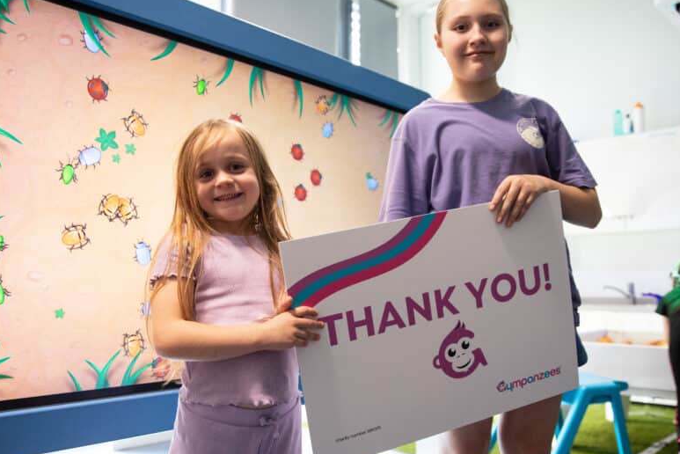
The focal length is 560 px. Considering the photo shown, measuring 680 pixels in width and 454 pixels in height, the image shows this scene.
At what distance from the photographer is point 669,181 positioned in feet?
12.2

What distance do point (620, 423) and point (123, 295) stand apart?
1842 mm

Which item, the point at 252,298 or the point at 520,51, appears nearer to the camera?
the point at 252,298

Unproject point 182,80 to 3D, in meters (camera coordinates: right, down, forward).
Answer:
(-0.34, -0.32, 1.20)

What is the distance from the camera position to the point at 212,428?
2.57 feet

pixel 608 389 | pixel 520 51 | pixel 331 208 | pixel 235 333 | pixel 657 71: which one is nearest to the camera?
pixel 235 333

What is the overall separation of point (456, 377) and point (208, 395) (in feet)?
1.21

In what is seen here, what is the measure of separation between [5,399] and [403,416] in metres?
0.67

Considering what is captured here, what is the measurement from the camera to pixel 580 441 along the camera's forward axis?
2779 millimetres

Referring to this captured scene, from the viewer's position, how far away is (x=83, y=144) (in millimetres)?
1047

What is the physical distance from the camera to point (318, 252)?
0.77m

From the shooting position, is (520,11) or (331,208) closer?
(331,208)

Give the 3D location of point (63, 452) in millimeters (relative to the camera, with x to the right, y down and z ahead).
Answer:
(-1349, 1102, 2649)

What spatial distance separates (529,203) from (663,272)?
12.2 ft

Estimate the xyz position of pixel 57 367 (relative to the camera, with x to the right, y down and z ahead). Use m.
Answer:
(-0.51, 0.25, 0.98)

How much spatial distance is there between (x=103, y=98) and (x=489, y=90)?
0.73 meters

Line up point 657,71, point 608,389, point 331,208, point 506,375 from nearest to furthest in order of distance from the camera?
point 506,375 → point 331,208 → point 608,389 → point 657,71

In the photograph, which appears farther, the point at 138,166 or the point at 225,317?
the point at 138,166

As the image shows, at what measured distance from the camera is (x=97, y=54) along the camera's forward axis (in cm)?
107

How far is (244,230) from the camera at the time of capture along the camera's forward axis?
3.02 ft

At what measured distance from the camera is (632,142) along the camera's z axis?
12.8 ft

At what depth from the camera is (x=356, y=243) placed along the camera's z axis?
2.61 feet

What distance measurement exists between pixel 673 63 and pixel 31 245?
445 centimetres
